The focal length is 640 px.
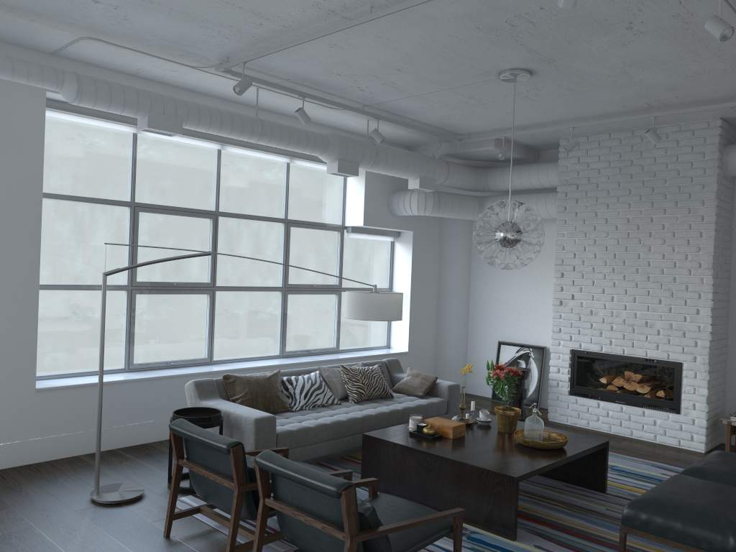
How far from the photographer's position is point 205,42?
15.1 ft

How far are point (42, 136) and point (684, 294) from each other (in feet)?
19.5

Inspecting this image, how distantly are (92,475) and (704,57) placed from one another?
5399mm

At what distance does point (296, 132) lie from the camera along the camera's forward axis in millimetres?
5940

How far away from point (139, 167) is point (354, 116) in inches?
659

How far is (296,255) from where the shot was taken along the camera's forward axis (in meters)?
27.1

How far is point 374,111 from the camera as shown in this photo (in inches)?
251

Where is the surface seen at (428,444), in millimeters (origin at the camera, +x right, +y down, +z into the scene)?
(433, 1201, 4543)

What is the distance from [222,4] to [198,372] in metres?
3.44

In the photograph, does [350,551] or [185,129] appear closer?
[350,551]

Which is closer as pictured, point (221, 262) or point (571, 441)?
point (571, 441)

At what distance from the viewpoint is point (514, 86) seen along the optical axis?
503 cm

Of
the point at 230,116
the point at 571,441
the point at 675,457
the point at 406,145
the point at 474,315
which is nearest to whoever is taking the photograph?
the point at 571,441

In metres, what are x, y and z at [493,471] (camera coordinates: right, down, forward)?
(0.79, 1.23, 3.99)

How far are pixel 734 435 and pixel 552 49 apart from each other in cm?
450

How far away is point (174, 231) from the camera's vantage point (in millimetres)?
22375

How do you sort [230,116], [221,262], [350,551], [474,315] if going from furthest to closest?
[221,262], [474,315], [230,116], [350,551]

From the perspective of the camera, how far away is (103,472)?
16.0 feet

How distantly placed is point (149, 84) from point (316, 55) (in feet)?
5.74

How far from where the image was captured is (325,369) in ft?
19.8

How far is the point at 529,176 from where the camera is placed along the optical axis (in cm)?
762

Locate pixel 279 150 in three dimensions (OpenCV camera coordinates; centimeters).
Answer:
(-97, -137, 696)

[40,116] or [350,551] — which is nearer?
[350,551]
